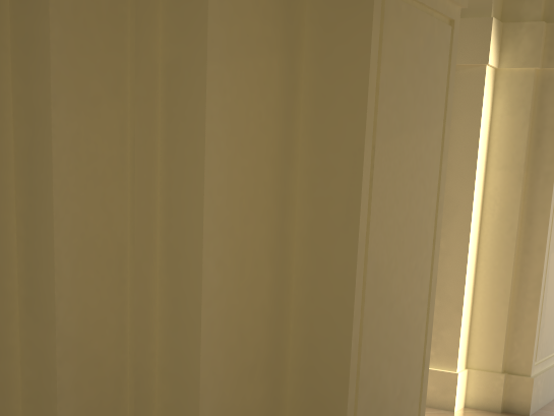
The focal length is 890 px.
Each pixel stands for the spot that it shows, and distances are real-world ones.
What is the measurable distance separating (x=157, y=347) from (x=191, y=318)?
302mm

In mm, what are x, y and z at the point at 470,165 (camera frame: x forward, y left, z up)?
(9455, -1990, 426)

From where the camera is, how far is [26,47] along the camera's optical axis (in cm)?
453

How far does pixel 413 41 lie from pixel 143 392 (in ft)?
9.28

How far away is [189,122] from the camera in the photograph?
4983 mm

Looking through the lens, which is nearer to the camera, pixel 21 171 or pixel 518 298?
pixel 21 171

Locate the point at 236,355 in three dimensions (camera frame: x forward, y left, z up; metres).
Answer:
(5.27, 0.25, -0.86)

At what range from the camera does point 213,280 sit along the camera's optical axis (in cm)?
505

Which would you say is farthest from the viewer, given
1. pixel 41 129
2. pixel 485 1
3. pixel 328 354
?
pixel 485 1

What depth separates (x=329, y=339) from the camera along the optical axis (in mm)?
5661

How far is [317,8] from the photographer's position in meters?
5.72

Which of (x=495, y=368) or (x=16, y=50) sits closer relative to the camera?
(x=16, y=50)

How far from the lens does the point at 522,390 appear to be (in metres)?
9.44

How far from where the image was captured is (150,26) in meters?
5.01

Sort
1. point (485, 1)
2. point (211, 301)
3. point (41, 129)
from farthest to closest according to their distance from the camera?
point (485, 1) > point (211, 301) > point (41, 129)

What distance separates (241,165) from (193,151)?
1.20ft

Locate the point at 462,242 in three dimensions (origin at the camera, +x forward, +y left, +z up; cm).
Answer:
(948, -195, -36)

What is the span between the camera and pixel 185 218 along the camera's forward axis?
5.01 metres

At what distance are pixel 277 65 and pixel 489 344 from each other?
521 cm

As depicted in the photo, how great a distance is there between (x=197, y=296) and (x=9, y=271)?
39.4 inches

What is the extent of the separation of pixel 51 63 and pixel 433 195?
3.08m

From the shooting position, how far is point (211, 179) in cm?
500

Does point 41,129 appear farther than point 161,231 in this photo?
No
